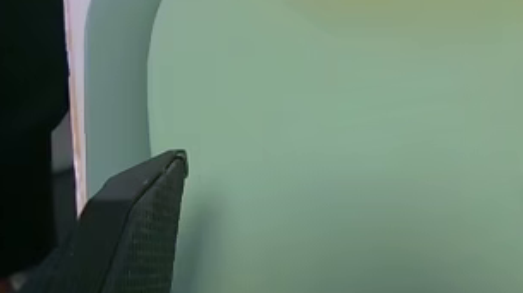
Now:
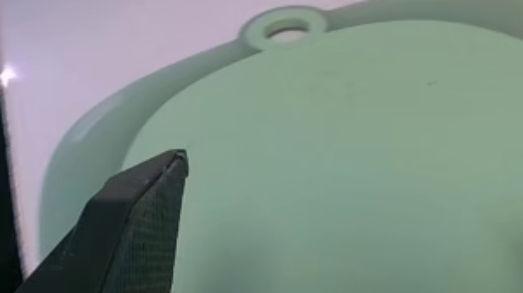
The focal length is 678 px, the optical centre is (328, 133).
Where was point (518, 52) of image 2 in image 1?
out of view
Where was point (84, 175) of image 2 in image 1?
out of view
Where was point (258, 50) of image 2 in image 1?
out of view
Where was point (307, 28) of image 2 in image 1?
out of view
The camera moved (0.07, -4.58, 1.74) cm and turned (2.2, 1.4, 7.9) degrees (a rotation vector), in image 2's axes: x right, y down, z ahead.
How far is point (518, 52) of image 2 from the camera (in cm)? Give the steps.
Match in image 1: out of view, so can't triangulate
Depth ~ 26.2 cm
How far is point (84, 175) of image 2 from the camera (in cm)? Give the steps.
Match in image 1: out of view, so can't triangulate
Depth ~ 23.9 cm
